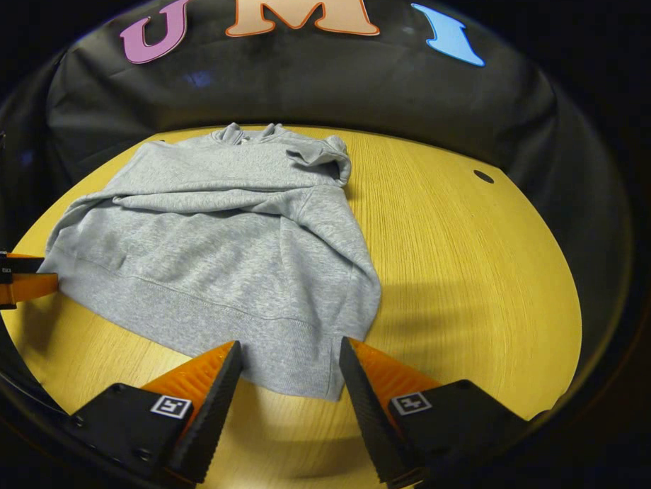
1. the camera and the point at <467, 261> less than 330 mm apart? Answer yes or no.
Yes
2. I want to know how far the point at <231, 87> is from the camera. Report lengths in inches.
16.2 in.
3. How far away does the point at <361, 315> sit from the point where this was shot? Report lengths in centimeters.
Close to 15.8 cm.
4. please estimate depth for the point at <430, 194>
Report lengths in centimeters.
Depth: 30.8 cm.
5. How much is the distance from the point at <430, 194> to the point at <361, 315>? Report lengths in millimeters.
Around 246 mm, point to point.
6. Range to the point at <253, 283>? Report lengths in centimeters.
It's about 16.7 cm away.
